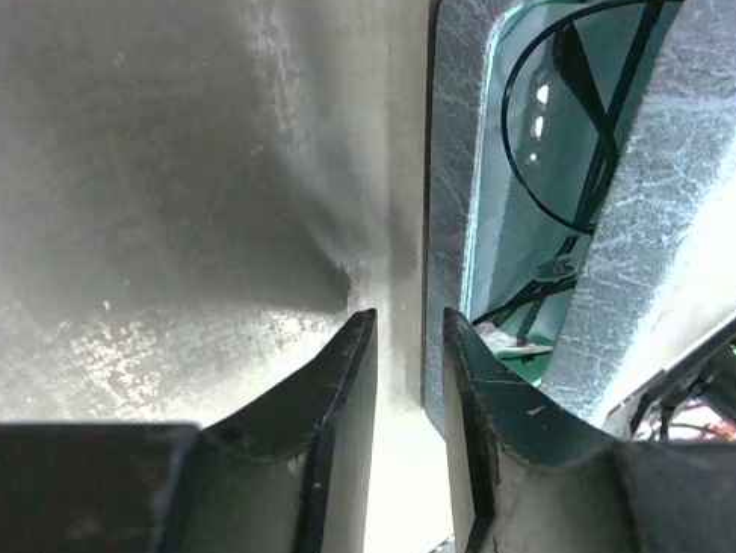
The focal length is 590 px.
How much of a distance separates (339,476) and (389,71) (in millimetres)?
76

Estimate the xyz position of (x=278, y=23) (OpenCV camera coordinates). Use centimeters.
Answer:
(-1.4, -4.1, 9.4)

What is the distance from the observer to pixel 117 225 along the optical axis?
10.1 cm

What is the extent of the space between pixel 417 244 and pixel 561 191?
0.04 meters

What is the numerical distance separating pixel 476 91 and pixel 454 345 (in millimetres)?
49

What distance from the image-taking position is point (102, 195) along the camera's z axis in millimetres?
96

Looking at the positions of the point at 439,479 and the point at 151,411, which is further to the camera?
the point at 439,479

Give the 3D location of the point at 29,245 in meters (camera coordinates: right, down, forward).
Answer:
(-0.053, -0.005, 0.094)

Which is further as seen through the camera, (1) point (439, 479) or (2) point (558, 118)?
(1) point (439, 479)

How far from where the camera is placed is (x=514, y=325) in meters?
0.19

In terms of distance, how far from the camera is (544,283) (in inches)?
7.13

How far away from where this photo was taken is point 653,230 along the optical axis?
10.0 cm

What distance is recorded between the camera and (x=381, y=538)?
283 millimetres

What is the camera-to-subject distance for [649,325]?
0.387 feet

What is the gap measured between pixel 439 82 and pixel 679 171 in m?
0.05

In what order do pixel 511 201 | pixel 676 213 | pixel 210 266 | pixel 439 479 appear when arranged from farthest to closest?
pixel 439 479, pixel 511 201, pixel 210 266, pixel 676 213

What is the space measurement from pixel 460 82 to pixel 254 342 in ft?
0.24

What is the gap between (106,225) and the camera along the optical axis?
0.328ft

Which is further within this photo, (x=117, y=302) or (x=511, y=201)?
(x=511, y=201)

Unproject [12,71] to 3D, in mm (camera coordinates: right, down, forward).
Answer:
(-46, -27, 78)

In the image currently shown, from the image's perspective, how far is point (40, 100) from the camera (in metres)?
0.08

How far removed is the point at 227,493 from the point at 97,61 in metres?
0.07

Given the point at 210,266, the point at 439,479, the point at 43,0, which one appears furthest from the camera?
the point at 439,479
